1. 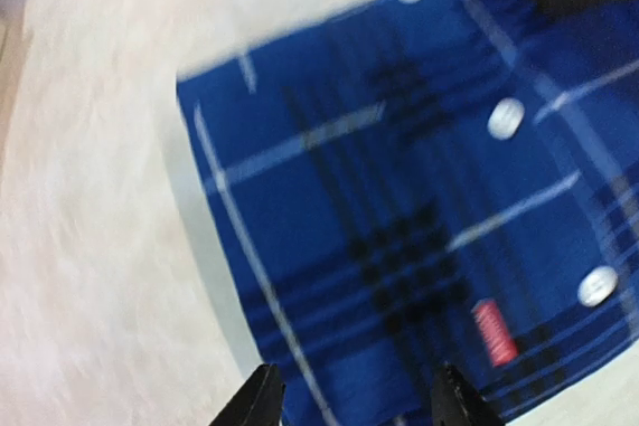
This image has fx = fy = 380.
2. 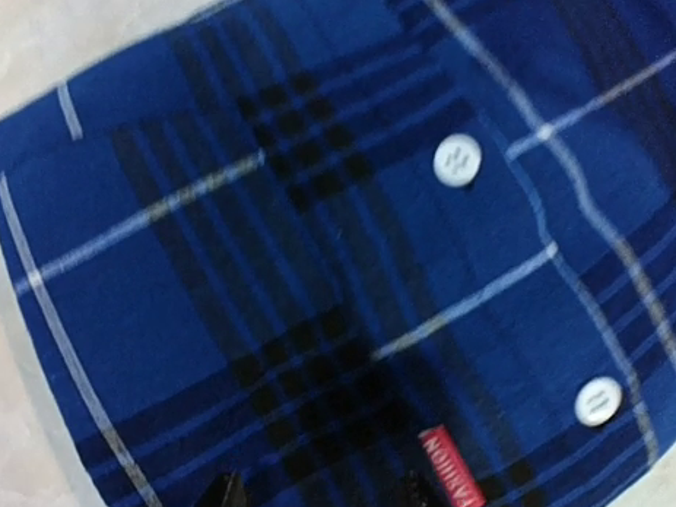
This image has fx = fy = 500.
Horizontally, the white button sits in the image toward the right.
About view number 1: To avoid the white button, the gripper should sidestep left.
